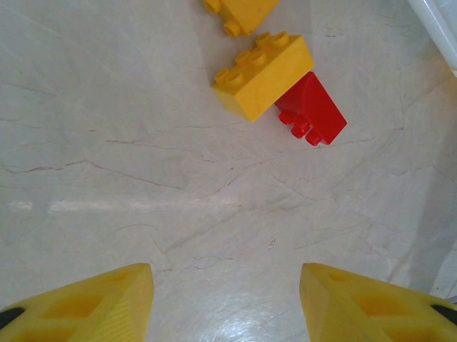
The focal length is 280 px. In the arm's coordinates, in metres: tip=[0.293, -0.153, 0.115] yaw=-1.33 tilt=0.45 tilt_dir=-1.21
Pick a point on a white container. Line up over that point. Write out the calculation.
White container: at (437, 14)
Where the gripper would land: (157, 174)
Gap right in the image ≈ 0.172 m
Gap up in the image ≈ 0.089 m
Image right, in the arm's axes = (cos(yaw), sin(yaw)) = (cos(-1.33), sin(-1.33)) = (0.238, -0.971)
Image up, in the arm's axes = (-sin(yaw), cos(yaw)) = (0.971, 0.238)
Move = gap right × image right + gap up × image up = 0.172 × (0.238, -0.971) + 0.089 × (0.971, 0.238) = (0.127, -0.146) m
New position = tip + move = (0.293, -0.153) + (0.127, -0.146) = (0.420, -0.299) m
Distance to move = √(0.127² + (-0.146)²) = 0.194 m
Already lined up (within 0.02 m)? 0.194 ≥ 0.02, so no
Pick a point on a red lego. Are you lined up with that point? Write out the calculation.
Red lego: at (307, 107)
Where the gripper would land: (157, 174)
Gap right in the image ≈ 0.084 m
Gap up in the image ≈ 0.039 m
Image right, in the arm's axes = (cos(yaw), sin(yaw)) = (cos(-1.33), sin(-1.33)) = (0.238, -0.971)
Image up, in the arm's axes = (-sin(yaw), cos(yaw)) = (0.971, 0.238)
Move = gap right × image right + gap up × image up = 0.084 × (0.238, -0.971) + 0.039 × (0.971, 0.238) = (0.058, -0.072) m
New position = tip + move = (0.293, -0.153) + (0.058, -0.072) = (0.351, -0.225) m
Distance to move = √(0.058² + (-0.072)²) = 0.092 m
Lined up (within 0.02 m)? 0.092 ≥ 0.02, so no
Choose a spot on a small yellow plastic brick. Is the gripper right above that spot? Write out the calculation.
Small yellow plastic brick: at (243, 16)
Where the gripper would land: (157, 174)
Gap right in the image ≈ 0.049 m
Gap up in the image ≈ 0.087 m
Image right, in the arm's axes = (cos(yaw), sin(yaw)) = (cos(-1.33), sin(-1.33)) = (0.238, -0.971)
Image up, in the arm's axes = (-sin(yaw), cos(yaw)) = (0.971, 0.238)
Move = gap right × image right + gap up × image up = 0.049 × (0.238, -0.971) + 0.087 × (0.971, 0.238) = (0.096, -0.027) m
New position = tip + move = (0.293, -0.153) + (0.096, -0.027) = (0.389, -0.180) m
Distance to move = √(0.096² + (-0.027)²) = 0.100 m
Lined up (within 0.02 m)? 0.100 ≥ 0.02, so no
